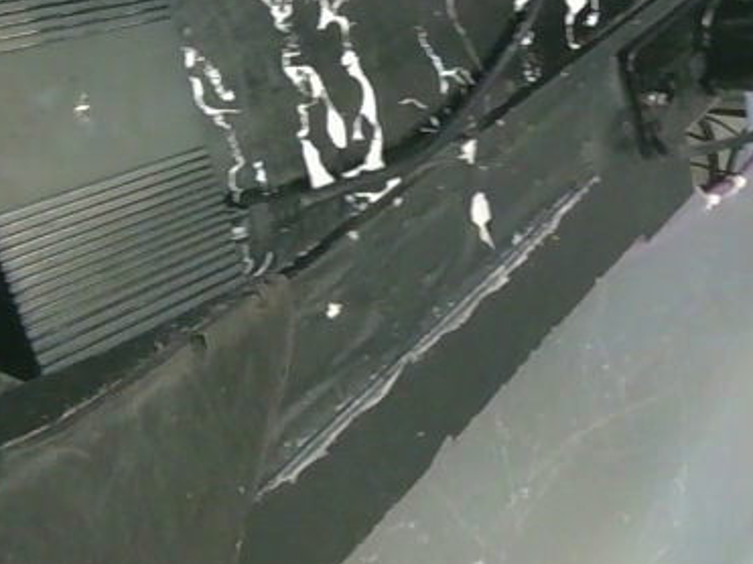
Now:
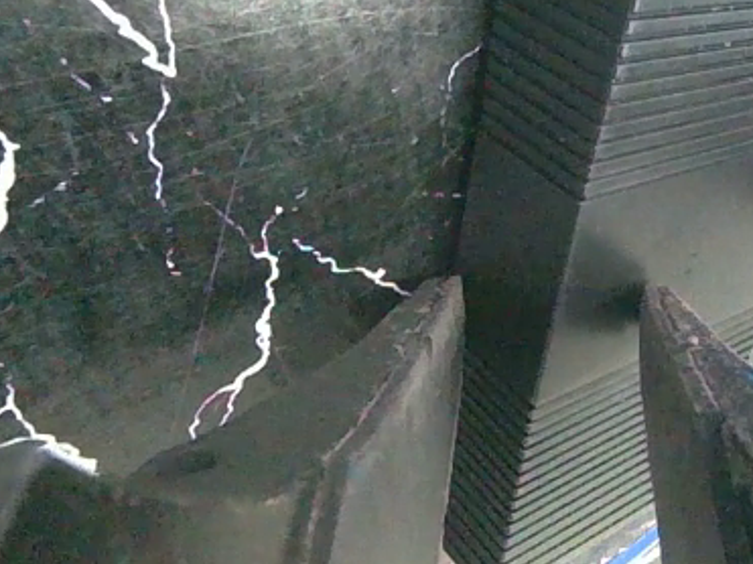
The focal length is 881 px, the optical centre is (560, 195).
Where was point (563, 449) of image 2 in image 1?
[74, 225]
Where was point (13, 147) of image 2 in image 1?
out of view
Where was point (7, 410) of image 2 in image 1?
out of view
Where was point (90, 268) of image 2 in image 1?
out of view
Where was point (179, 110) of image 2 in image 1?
out of view
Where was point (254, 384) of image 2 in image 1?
out of view
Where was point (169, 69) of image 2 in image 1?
out of view
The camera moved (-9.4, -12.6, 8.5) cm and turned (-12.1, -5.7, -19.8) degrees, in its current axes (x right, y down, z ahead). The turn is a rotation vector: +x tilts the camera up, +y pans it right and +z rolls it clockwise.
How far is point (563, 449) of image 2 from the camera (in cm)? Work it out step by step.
Same point in image 1: (74, 225)
Lens distortion: small
Corrected for the turn = (74, 225) rotated by (12.1, 5.7, 19.8) degrees = (217, -107)
Shift in y = -107 - 449 = -556 px
Pixels from centre = -107 - 195 = -302 px
Depth = (focal length · move down - pixels from centre · move ahead) / shift = (881 · (-12.6) - (-302) · 8.5) / (-556) = (-11100.6 - (-2567)) / (-556) = -8533.6 / (-556) = 15.3 cm
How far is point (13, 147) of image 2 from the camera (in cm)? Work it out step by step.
Same point in image 1: out of view, so can't triangulate
Depth ≈ 9.4 cm
